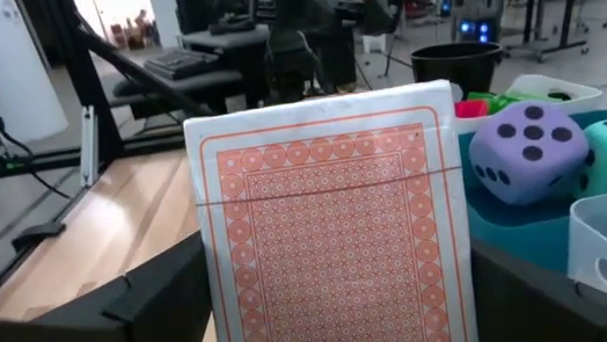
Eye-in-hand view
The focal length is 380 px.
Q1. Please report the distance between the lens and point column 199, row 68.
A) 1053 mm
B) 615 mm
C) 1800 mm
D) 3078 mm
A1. A) 1053 mm

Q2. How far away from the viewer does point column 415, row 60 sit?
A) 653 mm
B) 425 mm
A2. A) 653 mm

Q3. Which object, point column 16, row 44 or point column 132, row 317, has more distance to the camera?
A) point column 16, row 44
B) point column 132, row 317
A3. A) point column 16, row 44

